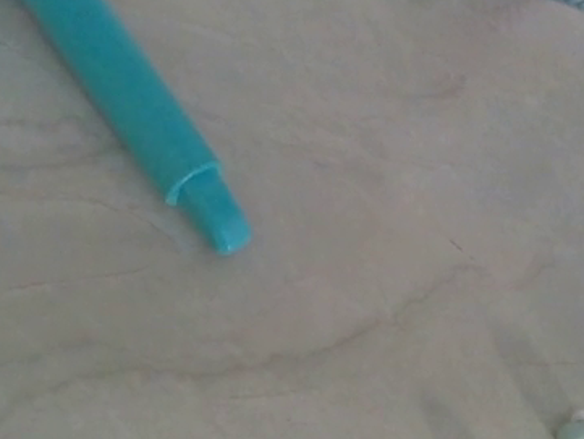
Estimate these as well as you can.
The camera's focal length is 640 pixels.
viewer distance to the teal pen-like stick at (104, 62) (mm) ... 307
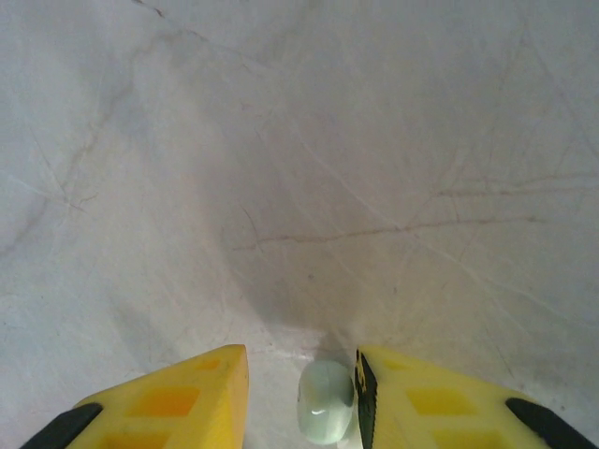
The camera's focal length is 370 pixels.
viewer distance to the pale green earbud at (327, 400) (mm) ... 91
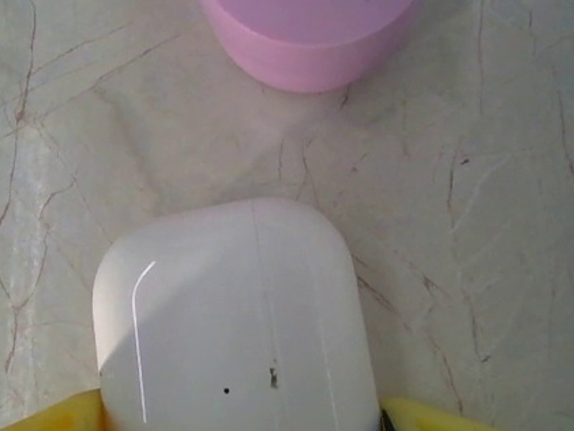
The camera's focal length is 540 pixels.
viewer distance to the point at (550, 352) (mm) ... 100
